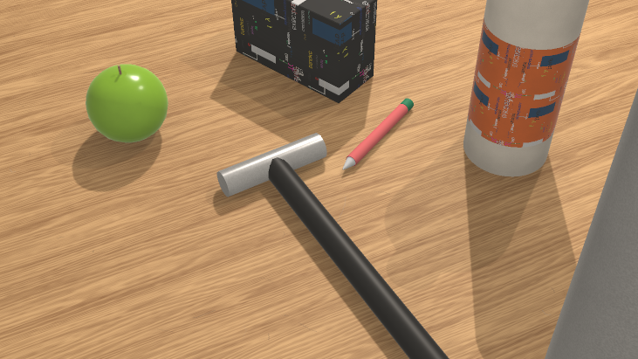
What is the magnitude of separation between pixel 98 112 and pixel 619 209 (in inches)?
24.33

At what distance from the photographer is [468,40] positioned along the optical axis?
3.187ft

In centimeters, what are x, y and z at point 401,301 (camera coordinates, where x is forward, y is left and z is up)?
(66.5, -6.9, -10.2)

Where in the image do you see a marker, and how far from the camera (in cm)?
[378,134], 83.2 cm

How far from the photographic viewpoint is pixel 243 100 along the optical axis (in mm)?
891

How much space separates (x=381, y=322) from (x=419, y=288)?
0.188ft

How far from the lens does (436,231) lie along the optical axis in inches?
29.56

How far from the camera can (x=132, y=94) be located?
31.15 inches

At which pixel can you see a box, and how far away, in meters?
(305, 29), 0.851 meters

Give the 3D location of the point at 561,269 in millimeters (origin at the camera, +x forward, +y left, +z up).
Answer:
(716, -220, -82)

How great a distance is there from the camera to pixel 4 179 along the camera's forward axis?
0.804 metres

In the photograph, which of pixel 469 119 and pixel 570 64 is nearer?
pixel 570 64

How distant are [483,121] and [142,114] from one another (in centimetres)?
33.7

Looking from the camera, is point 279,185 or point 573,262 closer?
point 573,262

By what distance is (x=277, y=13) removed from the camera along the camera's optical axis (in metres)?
0.867

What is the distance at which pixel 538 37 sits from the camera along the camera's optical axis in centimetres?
68.5

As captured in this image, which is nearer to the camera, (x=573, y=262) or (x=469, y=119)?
(x=573, y=262)

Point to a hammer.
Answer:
(353, 264)

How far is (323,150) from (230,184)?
0.103 meters

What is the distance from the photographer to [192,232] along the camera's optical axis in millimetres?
752
